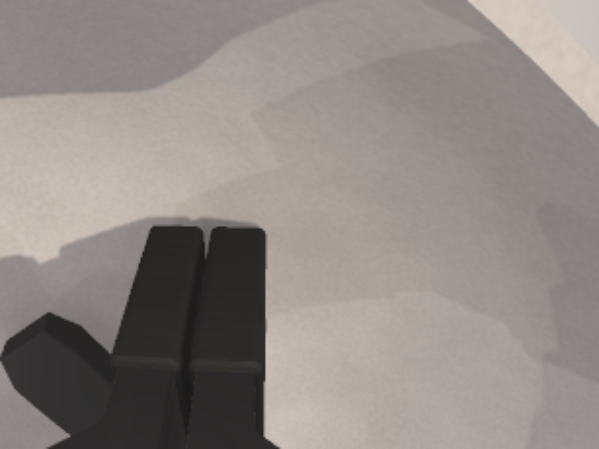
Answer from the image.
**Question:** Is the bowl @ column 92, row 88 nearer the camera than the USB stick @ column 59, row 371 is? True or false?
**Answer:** true

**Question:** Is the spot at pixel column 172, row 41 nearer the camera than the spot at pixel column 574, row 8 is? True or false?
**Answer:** true

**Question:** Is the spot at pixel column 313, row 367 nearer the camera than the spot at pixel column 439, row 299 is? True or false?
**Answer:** false

